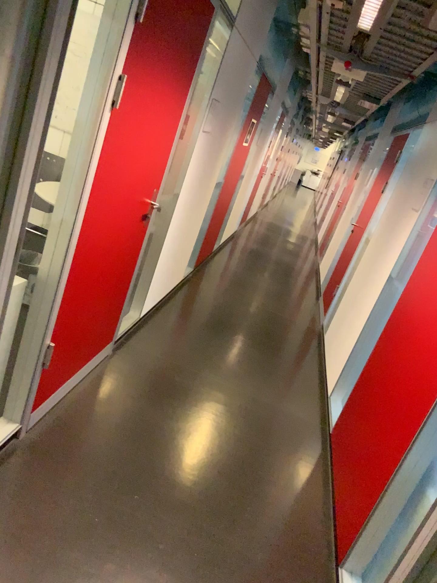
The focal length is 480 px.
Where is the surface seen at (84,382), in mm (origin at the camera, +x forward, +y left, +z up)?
(2740, 758, -552)

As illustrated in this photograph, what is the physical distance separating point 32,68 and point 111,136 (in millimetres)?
782

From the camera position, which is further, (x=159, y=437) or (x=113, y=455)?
(x=159, y=437)

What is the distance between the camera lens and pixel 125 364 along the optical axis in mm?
3078

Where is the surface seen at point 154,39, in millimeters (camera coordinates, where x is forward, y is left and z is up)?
(1930, 252, 984)

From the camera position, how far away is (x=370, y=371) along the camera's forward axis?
2.60m

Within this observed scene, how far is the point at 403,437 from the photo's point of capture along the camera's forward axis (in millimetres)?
1889

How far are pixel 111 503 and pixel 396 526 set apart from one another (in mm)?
1132

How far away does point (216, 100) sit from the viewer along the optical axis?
3422 mm

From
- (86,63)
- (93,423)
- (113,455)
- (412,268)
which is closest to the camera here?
(86,63)

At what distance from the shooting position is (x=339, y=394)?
120 inches

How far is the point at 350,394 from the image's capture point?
109 inches

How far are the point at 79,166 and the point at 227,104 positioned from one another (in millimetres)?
2261

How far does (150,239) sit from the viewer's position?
10.7 feet

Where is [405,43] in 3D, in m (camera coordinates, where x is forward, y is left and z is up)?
(2.69, -1.04, 1.34)

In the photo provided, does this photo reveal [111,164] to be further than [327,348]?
No

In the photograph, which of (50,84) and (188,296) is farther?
(188,296)

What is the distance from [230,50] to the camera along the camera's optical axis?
3.17 meters

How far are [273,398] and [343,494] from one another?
1132mm

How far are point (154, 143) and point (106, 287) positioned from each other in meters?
0.81

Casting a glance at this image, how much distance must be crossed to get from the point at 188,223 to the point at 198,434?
2051mm

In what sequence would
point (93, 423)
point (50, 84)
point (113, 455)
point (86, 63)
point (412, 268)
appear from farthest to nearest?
1. point (412, 268)
2. point (93, 423)
3. point (113, 455)
4. point (86, 63)
5. point (50, 84)

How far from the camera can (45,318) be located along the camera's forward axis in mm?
2006
